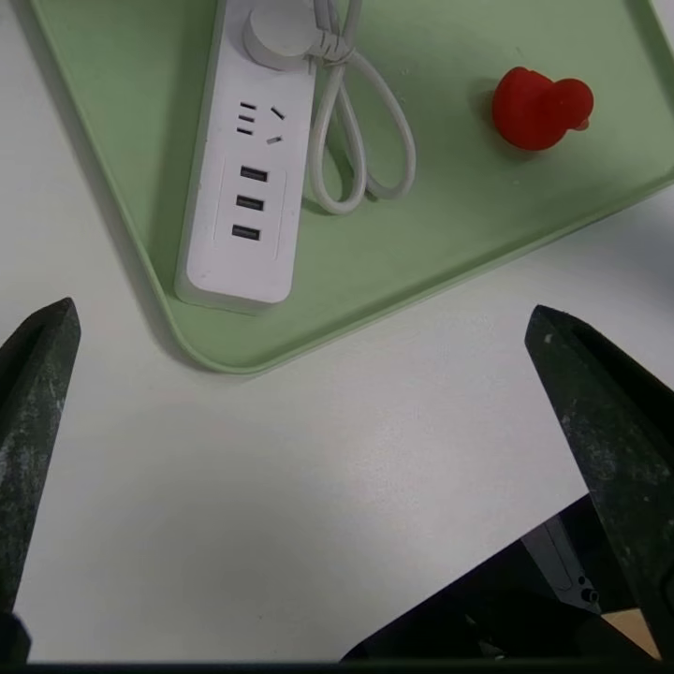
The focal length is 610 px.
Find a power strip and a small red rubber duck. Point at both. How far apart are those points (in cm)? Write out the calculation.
Power strip: pixel (257, 101), depth ≈ 27.6 cm
Small red rubber duck: pixel (540, 106), depth ≈ 33.3 cm
Gap in the image plane ≈ 15.9 cm
Depth gap = 33.3 - 27.6 = 5.7 cm
Total distance = √(gap in the image plane² + depth gap²) = √(15.9² + 5.7²) = 16.9 cm
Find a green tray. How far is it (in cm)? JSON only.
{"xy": [499, 199], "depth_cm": 34.7}
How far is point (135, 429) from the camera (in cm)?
27.5
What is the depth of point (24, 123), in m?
0.28
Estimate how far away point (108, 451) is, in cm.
27.1
